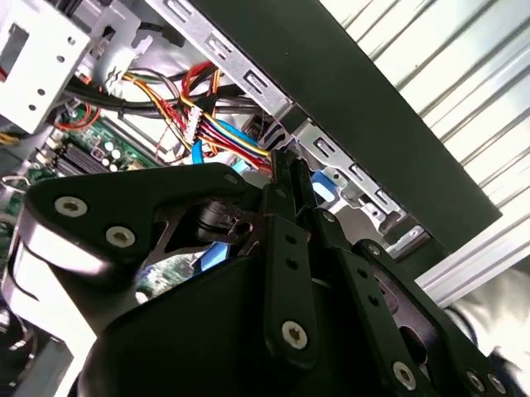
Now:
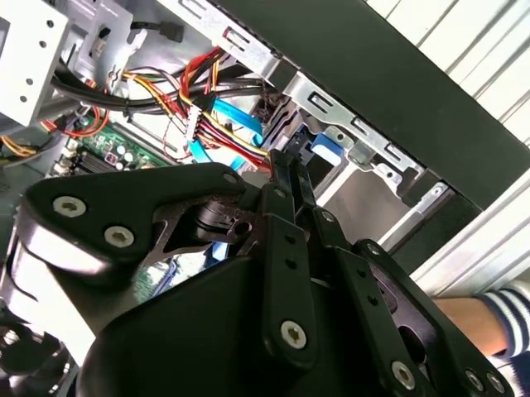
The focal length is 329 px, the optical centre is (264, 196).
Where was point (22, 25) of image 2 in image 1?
[42, 38]
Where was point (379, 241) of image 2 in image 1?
hidden
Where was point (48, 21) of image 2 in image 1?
[69, 38]
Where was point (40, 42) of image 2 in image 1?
[58, 57]
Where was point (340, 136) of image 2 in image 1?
[336, 176]
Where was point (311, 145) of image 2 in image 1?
[309, 181]
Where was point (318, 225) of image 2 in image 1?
on the gripper
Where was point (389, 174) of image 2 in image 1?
[374, 213]
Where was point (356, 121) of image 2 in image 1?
[353, 167]
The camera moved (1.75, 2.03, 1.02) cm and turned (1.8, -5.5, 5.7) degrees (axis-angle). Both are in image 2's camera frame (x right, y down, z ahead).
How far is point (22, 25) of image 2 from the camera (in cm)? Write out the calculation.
In image 1: (42, 38)
Lens distortion: small
With the camera's turn undone = (42, 38) rotated by (-1.8, 5.5, -5.7) degrees = (75, 79)
Disparity in y = 79 − 25 = 54 px
Pixels from centre = 79 − 196 = -117 px
Depth = (focal length × move down − pixels from centre × move ahead) ÷ disparity = (329 × 2.03 − (-117) × 1.02) ÷ 54 = (667.87 − (-119.34)) ÷ 54 = 787.21 ÷ 54 = 14.6 cm
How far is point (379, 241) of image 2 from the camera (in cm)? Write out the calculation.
In image 1: hidden, so can't triangulate
Estimated depth ≈ 19.0 cm
